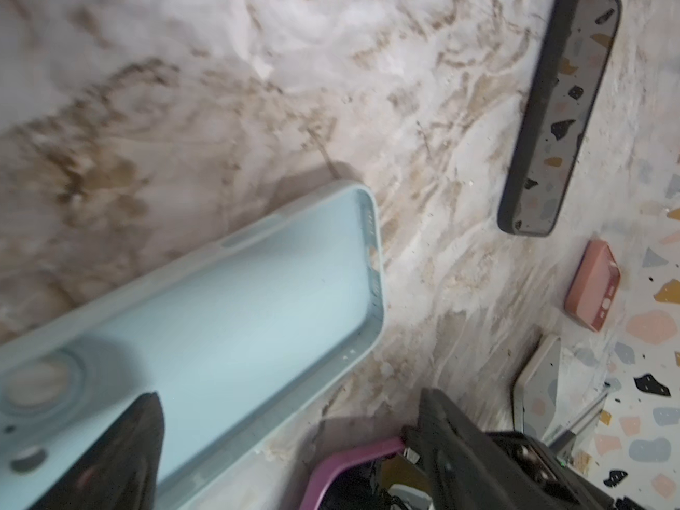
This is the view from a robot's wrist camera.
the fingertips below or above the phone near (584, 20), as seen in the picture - Below
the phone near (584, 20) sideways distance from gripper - Right: 6.8 inches
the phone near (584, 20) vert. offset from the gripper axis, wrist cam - Up: 3.6 inches
